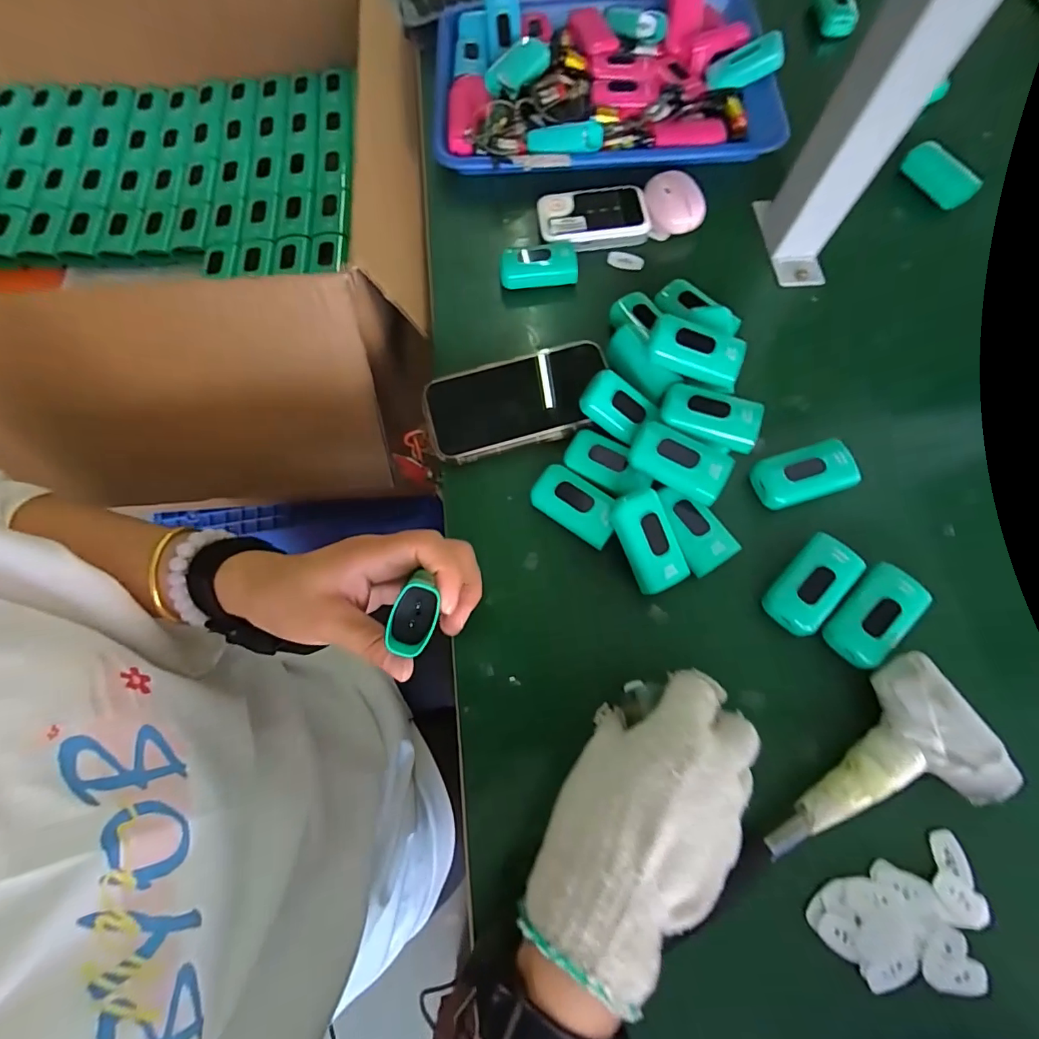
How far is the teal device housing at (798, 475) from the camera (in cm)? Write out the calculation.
Edges: (754, 491), (855, 460)
Real span ≈ 7.8 cm
Apparent span = √((855 − 754)² + (491 − 460)²) = 106 px
Focal length ≈ 480 px
Distance = focal length × real span / apparent span = 480 × 7.8 / 106 = 35.3 cm
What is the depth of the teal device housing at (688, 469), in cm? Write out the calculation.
Edges: (632, 440), (725, 485)
Real span ≈ 7.2 cm
Apparent span = √((725 − 632)² + (485 − 440)²) = 103 px
Distance = focal length × real span / apparent span = 480 × 7.2 / 103 = 33.6 cm
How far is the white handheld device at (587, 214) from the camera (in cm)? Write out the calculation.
Edges: (538, 227), (648, 214)
Real span ≈ 10.2 cm
Apparent span = √((648 − 538)² + (227 − 214)²) = 111 px
Distance = focal length × real span / apparent span = 480 × 10.2 / 111 = 44.1 cm
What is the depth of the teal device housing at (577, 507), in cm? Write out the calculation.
Edges: (536, 480), (613, 531)
Real span ≈ 6.6 cm
Apparent span = √((613 − 536)² + (531 − 480)²) = 92 px
Distance = focal length × real span / apparent span = 480 × 6.6 / 92 = 34.4 cm
